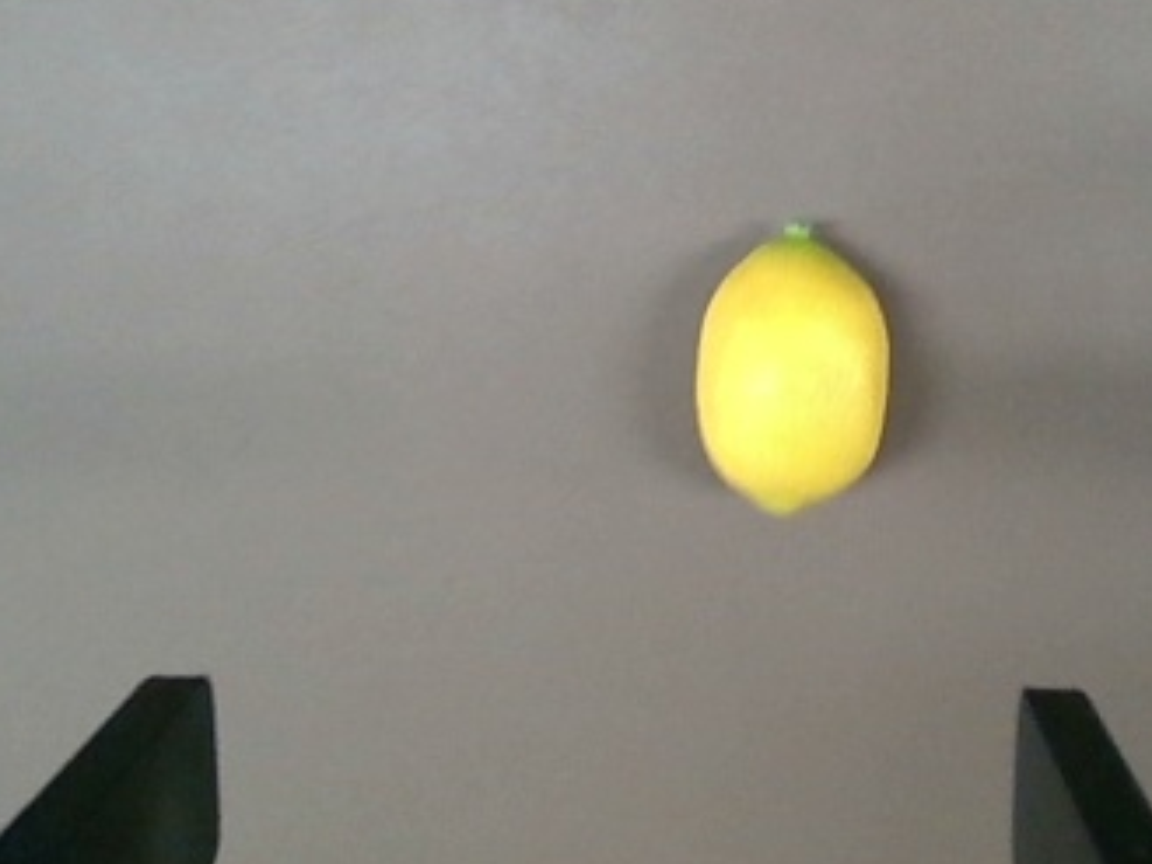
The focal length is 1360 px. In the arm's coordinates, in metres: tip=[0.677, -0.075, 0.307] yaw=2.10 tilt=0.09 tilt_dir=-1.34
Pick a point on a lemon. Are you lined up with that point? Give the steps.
Lemon: at (789, 383)
Spot straight below the gripper: (744, 388)
Offset right in the image ~ 0.014 m
Offset up in the image ~ 0.002 m
Image right, in the arm's axes = (cos(yaw), sin(yaw)) = (cos(2.10), sin(2.10)) = (-0.505, 0.863)
Image up, in the arm's axes = (-sin(yaw), cos(yaw)) = (-0.863, -0.505)
Move = offset right * image right + offset up * image up = 0.014 * (-0.505, 0.863) + 0.002 * (-0.863, -0.505) = (-0.009, 0.011) m
Goal = tip + move = (0.677, -0.075) + (-0.009, 0.011) = (0.668, -0.064) m
Length of the move = sqrt((-0.009)**2 + 0.011**2) = 0.014 m
Lined up (within 0.02 m)? 0.014 < 0.02, so yes
